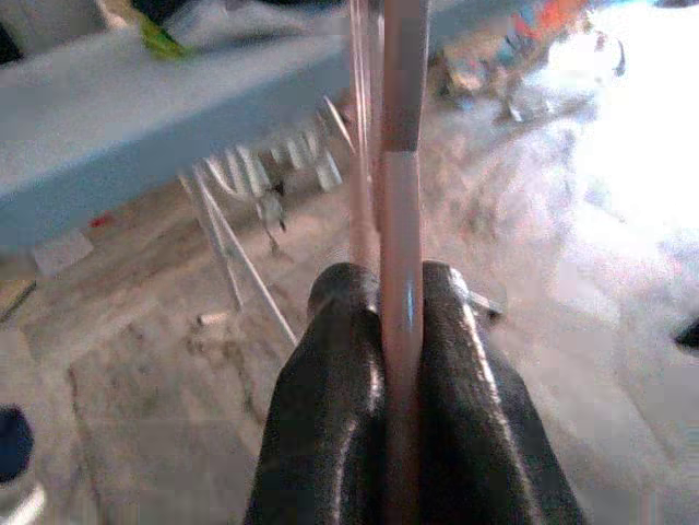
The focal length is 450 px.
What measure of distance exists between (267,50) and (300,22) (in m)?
0.06

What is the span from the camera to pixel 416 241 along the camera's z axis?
7.0 centimetres

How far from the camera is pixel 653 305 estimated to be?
996mm

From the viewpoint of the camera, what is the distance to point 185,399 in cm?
106.2

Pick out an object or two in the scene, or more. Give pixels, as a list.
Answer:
- pink hanger [401, 218]

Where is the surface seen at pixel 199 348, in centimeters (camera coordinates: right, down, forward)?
(-41.2, 23.1, 118.0)

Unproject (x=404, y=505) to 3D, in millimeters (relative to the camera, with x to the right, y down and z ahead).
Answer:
(7, 33, 61)

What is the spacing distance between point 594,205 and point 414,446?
4.596ft

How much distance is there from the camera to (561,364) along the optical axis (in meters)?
0.93

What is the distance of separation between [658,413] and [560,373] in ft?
0.57

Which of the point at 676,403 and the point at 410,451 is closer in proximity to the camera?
the point at 410,451

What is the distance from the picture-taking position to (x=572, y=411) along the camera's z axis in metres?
0.87

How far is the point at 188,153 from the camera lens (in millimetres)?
344

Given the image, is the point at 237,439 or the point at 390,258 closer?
the point at 390,258

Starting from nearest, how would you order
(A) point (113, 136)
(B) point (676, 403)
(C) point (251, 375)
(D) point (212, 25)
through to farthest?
(A) point (113, 136) < (D) point (212, 25) < (B) point (676, 403) < (C) point (251, 375)

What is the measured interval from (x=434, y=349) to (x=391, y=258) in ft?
0.05

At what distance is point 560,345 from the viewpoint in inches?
38.01

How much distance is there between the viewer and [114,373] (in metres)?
1.18
